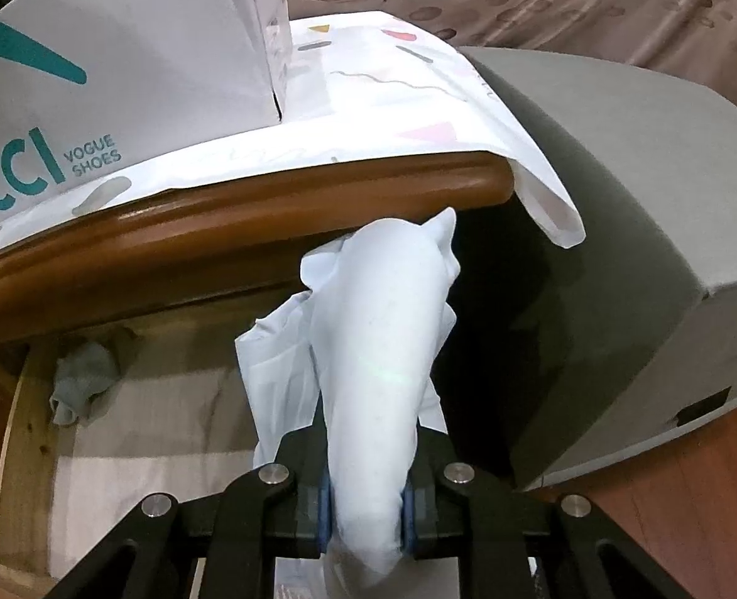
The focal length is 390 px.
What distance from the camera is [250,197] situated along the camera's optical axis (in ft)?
0.455

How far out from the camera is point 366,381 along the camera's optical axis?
0.093 meters

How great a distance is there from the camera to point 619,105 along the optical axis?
0.260 m

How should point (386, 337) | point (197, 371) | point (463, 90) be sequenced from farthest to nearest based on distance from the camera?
point (197, 371), point (463, 90), point (386, 337)

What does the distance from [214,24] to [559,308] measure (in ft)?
0.939

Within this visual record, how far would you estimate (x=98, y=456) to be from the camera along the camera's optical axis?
0.285 meters

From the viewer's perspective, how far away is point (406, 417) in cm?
9.1

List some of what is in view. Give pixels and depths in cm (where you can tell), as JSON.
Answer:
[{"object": "printed white sheet", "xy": [400, 105], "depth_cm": 16.8}, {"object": "grey box", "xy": [650, 224], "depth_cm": 15.7}, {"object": "open drawer", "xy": [16, 427]}, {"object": "small grey garment", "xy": [82, 383], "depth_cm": 29.9}]

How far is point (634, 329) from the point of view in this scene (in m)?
0.182

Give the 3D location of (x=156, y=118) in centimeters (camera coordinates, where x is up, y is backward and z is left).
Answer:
(8.4, -14.7, 9.9)

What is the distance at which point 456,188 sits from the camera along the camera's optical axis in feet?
0.478

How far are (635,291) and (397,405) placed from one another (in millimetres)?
168

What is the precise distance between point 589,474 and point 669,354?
0.413 meters

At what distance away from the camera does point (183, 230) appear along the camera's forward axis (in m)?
0.140

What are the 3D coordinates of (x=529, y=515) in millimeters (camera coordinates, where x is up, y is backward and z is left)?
(-46, -68, -34)

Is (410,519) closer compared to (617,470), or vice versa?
(410,519)

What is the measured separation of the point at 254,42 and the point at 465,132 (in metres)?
0.098
